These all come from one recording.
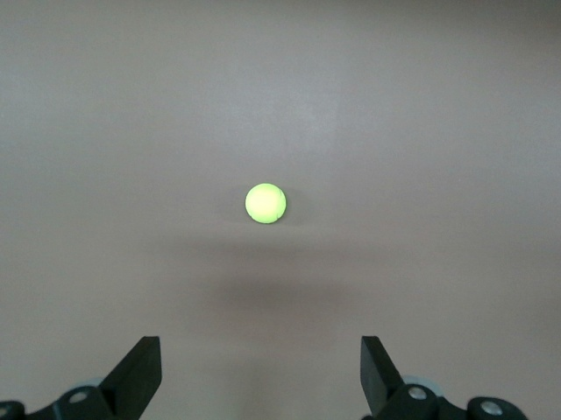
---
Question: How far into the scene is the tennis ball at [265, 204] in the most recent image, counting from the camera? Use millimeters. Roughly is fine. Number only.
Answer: 542

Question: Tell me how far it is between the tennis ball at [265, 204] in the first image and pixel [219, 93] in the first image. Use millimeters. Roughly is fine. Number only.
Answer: 205

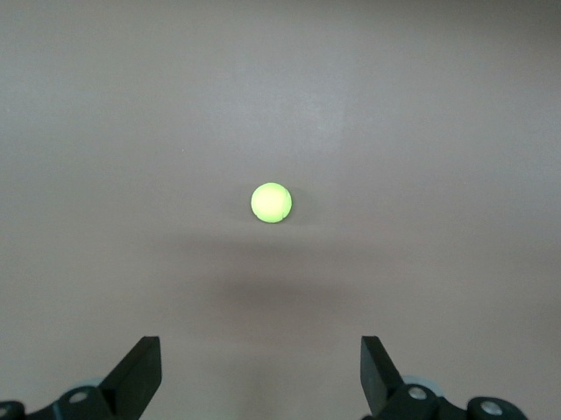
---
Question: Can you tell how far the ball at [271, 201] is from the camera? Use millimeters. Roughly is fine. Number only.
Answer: 541

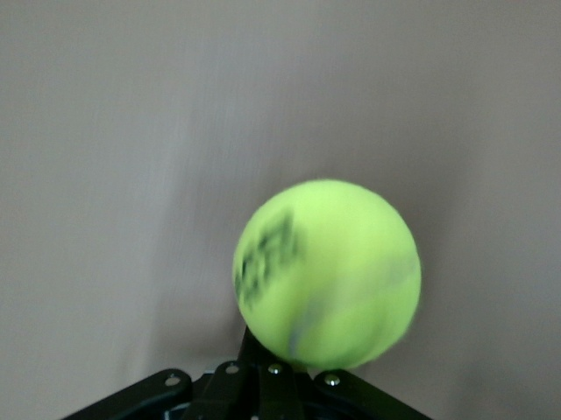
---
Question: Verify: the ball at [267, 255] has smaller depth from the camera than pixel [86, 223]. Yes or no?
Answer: yes

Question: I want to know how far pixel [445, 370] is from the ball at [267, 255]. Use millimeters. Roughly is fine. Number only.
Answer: 104

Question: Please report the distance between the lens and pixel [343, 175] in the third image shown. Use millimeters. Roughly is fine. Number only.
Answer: 147

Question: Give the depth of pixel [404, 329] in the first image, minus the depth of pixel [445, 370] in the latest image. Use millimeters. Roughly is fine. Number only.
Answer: 466

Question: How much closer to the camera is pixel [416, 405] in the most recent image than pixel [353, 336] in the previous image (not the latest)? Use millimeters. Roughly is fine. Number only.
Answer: 470

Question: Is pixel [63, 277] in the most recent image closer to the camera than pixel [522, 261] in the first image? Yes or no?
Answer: yes

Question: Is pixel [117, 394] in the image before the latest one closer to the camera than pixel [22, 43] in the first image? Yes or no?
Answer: yes

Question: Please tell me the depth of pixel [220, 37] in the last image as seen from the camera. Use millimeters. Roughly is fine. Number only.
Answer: 143

